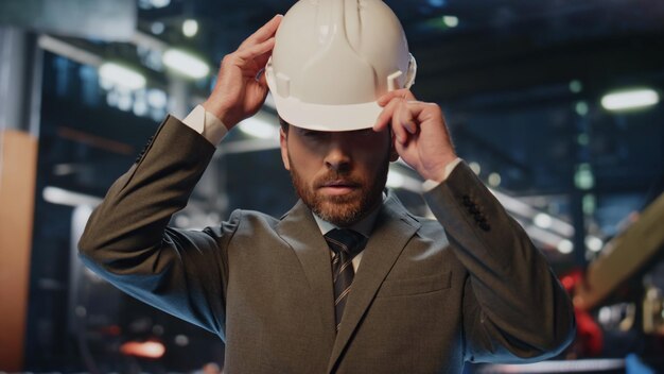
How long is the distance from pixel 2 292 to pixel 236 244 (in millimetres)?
4313

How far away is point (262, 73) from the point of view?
154 cm

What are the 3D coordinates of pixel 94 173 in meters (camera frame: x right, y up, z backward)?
(-3.45, 0.19, -10.26)

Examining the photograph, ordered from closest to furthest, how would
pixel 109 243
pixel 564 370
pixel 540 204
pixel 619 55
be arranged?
pixel 109 243 < pixel 564 370 < pixel 619 55 < pixel 540 204

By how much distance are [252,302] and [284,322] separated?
0.26 ft

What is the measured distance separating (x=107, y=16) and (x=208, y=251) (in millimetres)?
4623

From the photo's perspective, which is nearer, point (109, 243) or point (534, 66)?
point (109, 243)

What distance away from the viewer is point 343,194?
4.31 feet

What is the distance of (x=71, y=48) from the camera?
22.0ft

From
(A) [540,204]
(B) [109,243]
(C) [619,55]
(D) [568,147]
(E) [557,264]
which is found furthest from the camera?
(A) [540,204]

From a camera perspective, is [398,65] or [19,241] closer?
[398,65]

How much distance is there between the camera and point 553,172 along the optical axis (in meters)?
13.2

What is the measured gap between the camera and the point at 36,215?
630 centimetres

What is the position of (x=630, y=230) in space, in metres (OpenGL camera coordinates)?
(2.51, -0.36, -5.91)

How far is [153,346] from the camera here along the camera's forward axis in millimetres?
6047

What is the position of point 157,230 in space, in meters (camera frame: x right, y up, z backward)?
(-0.32, -0.08, -1.30)

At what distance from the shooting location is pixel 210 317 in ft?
4.78

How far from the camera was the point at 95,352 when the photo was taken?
7.27 m

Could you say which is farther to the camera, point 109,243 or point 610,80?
point 610,80

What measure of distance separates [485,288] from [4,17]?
16.5 feet

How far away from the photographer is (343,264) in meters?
1.37

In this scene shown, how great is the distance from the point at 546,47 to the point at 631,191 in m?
7.42

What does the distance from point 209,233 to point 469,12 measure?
4.76 m
